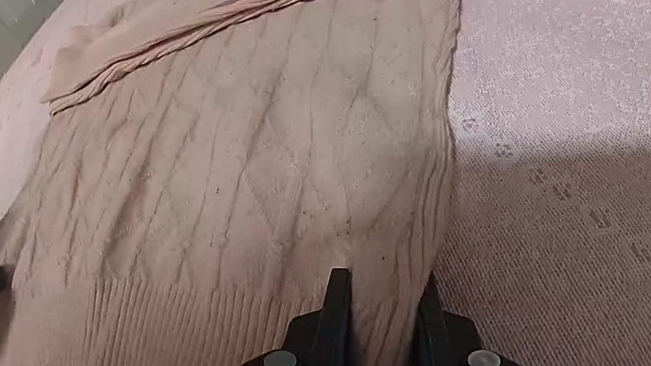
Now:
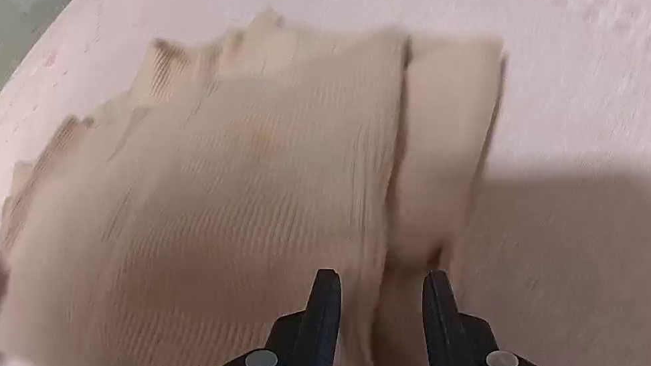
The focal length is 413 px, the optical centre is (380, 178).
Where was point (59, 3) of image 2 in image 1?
[49, 13]
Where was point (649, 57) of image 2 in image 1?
out of view
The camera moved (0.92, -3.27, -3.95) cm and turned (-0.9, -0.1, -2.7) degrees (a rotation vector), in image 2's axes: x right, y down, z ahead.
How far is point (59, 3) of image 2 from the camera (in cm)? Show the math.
In image 1: (49, 13)
Lens distortion: too large to triangulate
Depth: about 137.8 cm
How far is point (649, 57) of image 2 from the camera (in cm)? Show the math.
In image 1: out of view, so can't triangulate
Depth: about 21.0 cm
